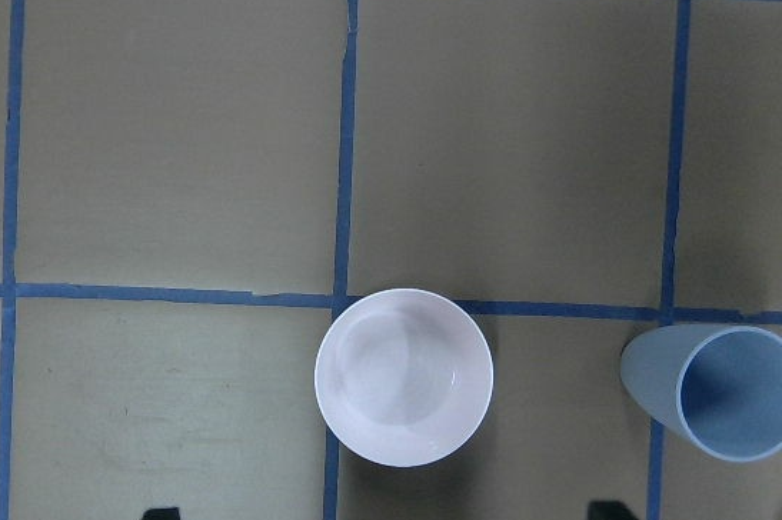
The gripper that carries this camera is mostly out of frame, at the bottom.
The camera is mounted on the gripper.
Please estimate the fingertips' distance from the blue cup. I need it in mm. Reply in plain English.
=> approx 393 mm
